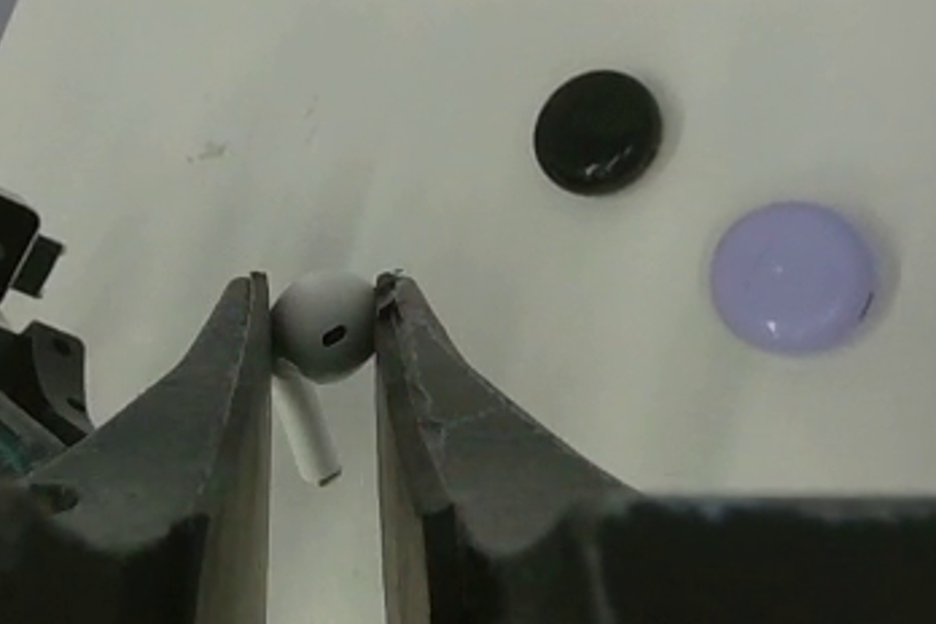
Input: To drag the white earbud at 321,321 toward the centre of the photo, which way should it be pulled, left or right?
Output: Right
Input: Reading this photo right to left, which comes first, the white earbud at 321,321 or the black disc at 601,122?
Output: The black disc
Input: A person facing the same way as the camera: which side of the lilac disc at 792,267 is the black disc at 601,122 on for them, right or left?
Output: Left
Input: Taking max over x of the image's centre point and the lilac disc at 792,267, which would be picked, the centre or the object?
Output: The object
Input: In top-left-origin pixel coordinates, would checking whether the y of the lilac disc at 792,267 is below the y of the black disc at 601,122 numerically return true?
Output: No
